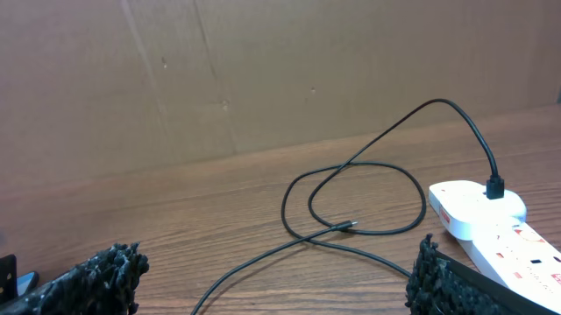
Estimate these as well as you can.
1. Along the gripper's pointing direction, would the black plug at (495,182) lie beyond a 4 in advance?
Yes
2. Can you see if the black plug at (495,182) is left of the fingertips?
No
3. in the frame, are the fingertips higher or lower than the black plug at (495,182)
Lower
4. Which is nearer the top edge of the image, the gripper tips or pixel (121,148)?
Pixel (121,148)
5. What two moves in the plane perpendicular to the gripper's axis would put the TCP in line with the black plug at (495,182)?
Right 8.2 in and down 2.5 in
